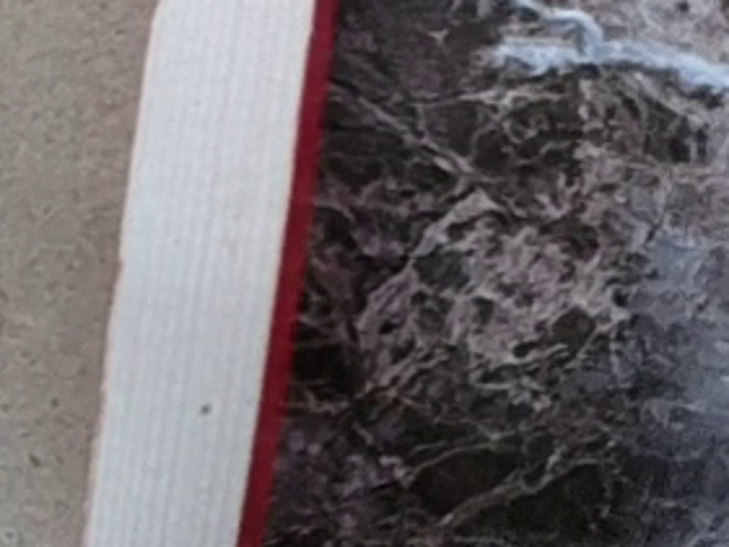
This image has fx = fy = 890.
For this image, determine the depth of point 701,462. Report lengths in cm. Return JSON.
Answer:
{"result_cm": 9.8}
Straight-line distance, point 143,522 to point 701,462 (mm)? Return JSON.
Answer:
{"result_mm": 65}
